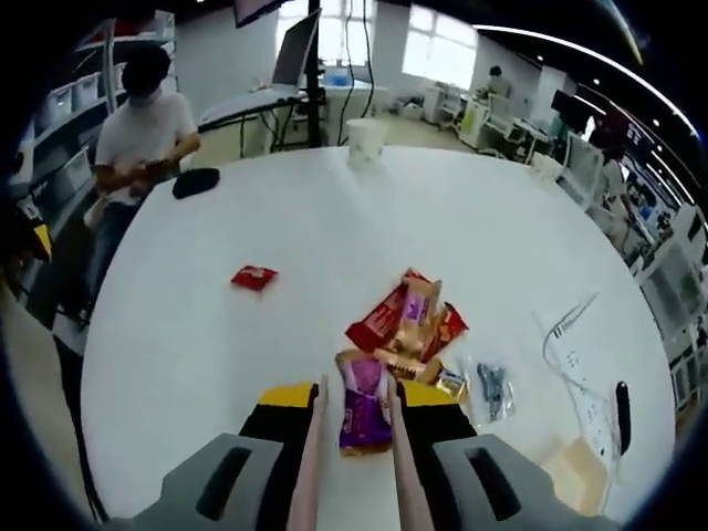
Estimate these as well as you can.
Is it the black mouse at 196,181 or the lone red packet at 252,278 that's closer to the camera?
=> The lone red packet.
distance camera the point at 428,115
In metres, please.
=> The depth is 3.470 m.
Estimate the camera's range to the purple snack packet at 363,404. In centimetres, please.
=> 14.1 cm or so.
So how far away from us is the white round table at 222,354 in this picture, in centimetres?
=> It's about 17.0 cm away.
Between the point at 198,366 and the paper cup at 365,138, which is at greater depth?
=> The paper cup at 365,138, it's more distant.
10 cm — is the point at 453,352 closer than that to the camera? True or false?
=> False
